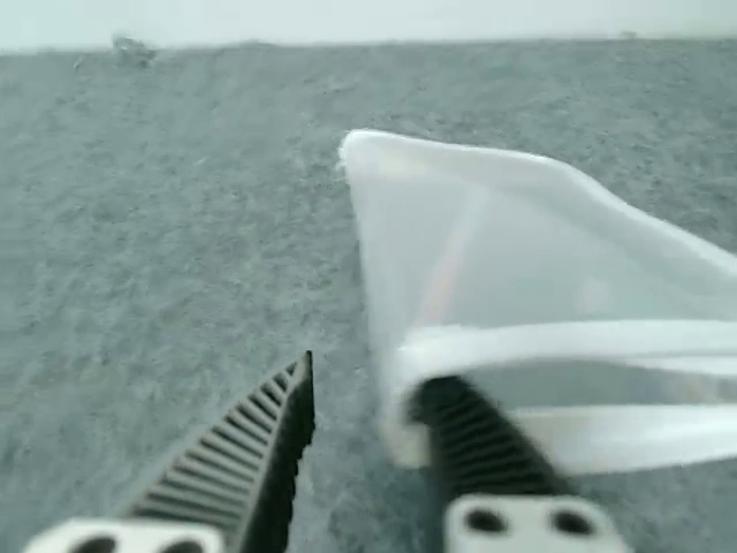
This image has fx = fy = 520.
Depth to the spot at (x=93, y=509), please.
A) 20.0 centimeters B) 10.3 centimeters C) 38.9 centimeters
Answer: A
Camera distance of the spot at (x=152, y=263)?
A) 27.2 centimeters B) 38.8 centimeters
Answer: A
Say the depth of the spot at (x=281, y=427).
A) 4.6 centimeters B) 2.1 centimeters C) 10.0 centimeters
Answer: C
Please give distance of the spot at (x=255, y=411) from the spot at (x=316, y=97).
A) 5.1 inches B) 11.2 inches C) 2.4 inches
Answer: B
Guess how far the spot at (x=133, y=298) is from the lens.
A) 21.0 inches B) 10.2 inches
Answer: B
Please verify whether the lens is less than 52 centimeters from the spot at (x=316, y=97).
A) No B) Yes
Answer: B
